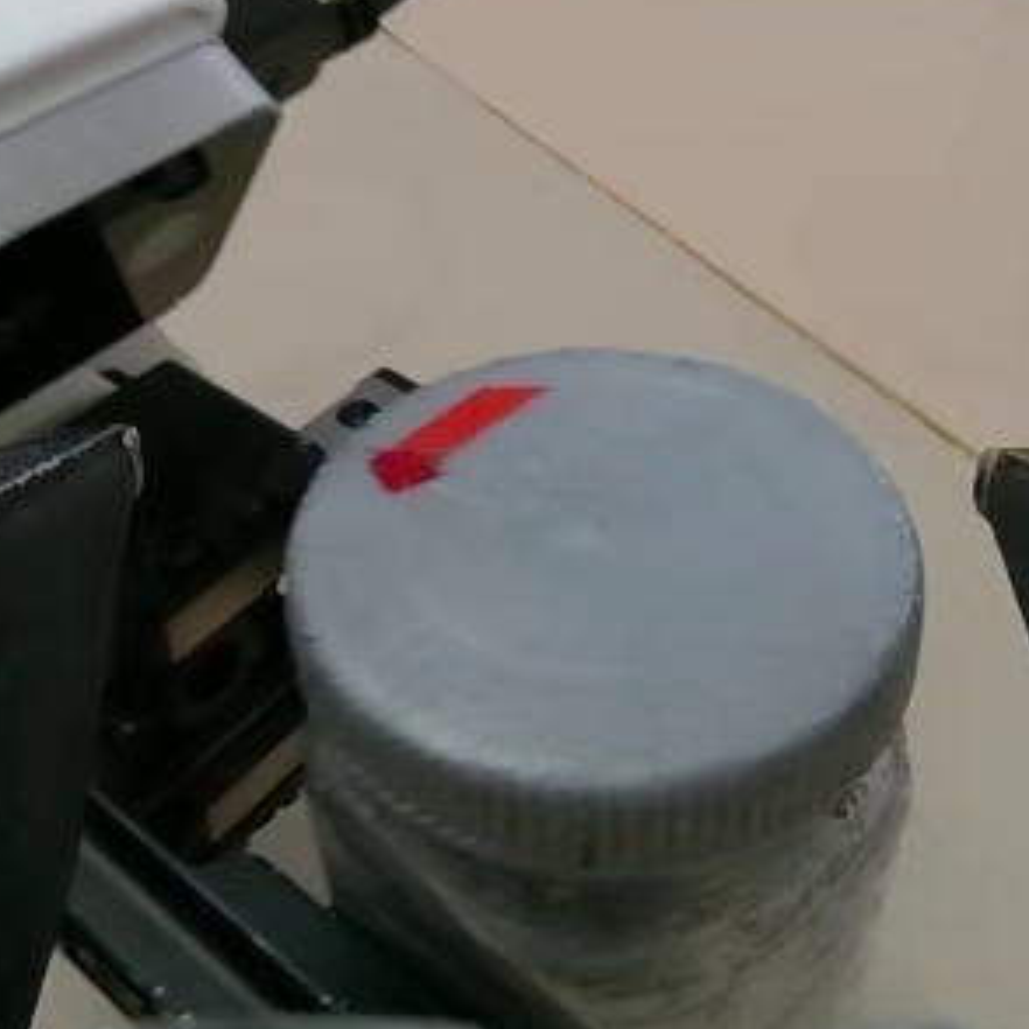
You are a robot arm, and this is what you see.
The ribbed grey lid at (610, 586) is roughly 2 inches across.
Measured from the camera, the ribbed grey lid at (610, 586) is 4 inches away.
